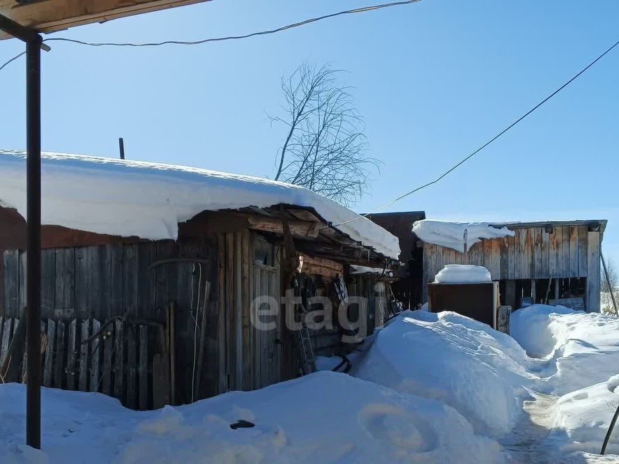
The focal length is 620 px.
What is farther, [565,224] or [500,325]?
[565,224]

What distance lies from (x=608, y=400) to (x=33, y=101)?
273 inches

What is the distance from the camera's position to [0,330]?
7.30 m

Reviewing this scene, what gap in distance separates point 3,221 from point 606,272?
18810mm

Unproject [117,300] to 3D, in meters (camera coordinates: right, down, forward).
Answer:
(-2.15, 0.77, 6.94)

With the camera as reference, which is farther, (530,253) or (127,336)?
(530,253)

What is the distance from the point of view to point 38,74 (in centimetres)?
415

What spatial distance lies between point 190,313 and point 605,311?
63.8 ft

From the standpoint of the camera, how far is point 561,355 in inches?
485

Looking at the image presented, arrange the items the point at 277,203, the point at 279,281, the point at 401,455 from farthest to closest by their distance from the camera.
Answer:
the point at 279,281, the point at 277,203, the point at 401,455

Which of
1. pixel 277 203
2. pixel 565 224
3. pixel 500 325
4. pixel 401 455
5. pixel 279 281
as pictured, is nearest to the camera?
pixel 401 455

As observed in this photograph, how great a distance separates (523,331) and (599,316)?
96.9 inches

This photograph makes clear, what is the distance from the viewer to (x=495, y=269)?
21.6 m

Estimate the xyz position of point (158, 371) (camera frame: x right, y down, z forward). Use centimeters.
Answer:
(-157, 146, 646)

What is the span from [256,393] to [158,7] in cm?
357

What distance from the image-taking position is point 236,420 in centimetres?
507

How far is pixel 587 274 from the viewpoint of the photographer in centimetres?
2101

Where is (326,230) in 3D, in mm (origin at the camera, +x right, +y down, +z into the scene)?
(220, -13, 7931)

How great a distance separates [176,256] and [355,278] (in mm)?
6891

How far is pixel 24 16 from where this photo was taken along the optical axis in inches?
166

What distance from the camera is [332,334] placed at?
11.0 m

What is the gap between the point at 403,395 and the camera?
6.55 meters

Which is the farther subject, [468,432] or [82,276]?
[82,276]
